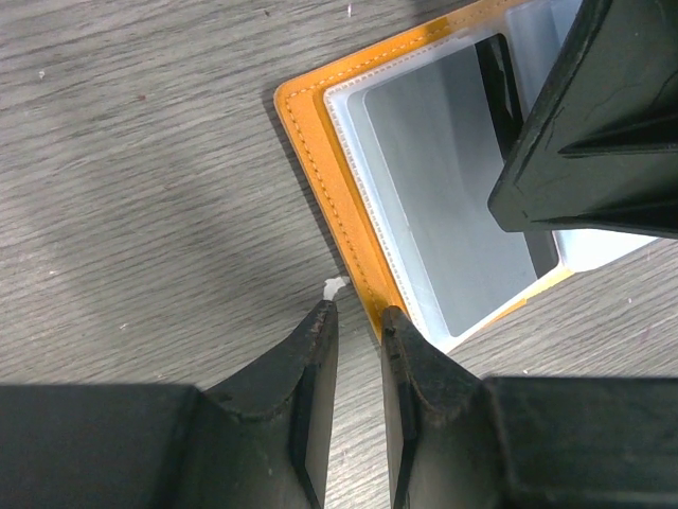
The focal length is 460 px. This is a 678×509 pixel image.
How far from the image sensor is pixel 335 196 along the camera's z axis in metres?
0.14

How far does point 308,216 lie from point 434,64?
5.8 cm

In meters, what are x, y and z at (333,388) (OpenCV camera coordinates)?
(-0.001, 0.037, 0.128)

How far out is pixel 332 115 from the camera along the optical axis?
0.417ft

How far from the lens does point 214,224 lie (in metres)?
0.13

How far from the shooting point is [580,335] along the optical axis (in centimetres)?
18.6

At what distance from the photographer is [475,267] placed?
0.15 meters

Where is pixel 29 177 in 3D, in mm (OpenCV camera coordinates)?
(-78, -19, 119)

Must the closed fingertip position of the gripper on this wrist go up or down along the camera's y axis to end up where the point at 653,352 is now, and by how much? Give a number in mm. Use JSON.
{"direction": "down", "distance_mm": 27}

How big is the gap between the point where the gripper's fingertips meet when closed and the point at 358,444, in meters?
0.06

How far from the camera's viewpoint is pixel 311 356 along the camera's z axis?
95 mm

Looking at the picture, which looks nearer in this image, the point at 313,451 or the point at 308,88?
the point at 313,451

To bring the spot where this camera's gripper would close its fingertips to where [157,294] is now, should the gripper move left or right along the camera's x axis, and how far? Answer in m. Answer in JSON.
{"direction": "left", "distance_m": 0.058}

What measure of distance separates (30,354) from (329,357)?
0.08 metres

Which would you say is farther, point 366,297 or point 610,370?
point 610,370

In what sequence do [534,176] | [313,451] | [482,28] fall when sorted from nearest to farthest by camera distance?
[313,451] < [534,176] < [482,28]

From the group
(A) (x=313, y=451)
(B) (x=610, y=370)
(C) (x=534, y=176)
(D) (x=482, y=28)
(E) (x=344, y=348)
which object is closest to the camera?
(A) (x=313, y=451)

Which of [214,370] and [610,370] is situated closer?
[214,370]

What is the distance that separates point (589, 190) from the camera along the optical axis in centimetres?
10.8

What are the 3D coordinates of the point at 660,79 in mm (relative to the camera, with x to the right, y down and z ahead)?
(60, -33, 82)

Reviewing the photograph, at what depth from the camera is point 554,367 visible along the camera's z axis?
0.19 m

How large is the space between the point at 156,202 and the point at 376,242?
0.06m

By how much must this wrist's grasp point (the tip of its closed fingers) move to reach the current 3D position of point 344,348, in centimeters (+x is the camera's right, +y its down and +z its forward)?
(-0.4, 1.3, 0.8)

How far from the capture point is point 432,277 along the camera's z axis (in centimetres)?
14.9

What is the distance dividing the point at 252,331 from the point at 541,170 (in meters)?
0.10

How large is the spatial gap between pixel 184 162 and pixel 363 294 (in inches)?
2.57

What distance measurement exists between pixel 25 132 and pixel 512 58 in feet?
0.45
